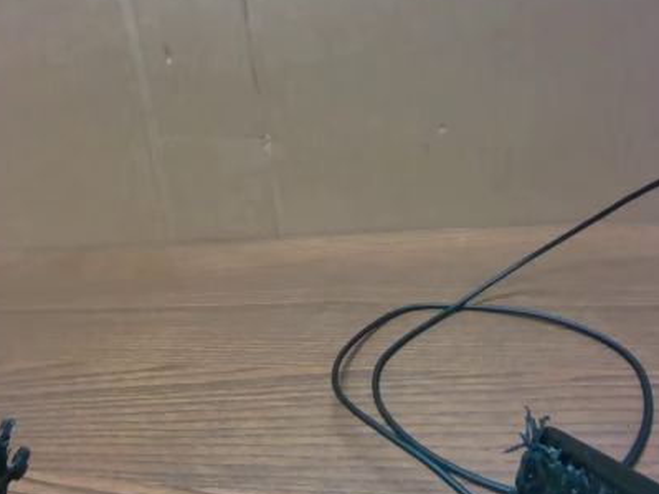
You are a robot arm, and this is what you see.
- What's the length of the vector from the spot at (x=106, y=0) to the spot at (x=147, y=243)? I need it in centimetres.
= 28.9
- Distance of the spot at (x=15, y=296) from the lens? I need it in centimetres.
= 59.2
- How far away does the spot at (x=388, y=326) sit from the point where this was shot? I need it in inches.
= 17.9
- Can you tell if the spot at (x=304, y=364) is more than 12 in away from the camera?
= yes
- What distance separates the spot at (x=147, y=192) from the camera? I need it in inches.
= 25.4
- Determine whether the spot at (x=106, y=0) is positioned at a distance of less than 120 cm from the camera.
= yes
